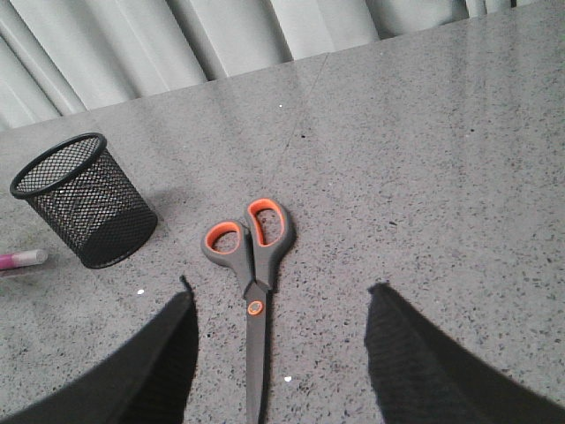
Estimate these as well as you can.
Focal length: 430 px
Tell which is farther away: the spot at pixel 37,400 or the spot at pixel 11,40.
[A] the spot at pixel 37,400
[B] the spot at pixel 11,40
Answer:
B
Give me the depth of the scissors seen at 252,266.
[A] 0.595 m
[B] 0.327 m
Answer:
B
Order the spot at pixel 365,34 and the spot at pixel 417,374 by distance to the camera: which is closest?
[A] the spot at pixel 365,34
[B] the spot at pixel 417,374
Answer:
B
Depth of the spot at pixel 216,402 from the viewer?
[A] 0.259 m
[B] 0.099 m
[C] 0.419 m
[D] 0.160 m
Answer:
A
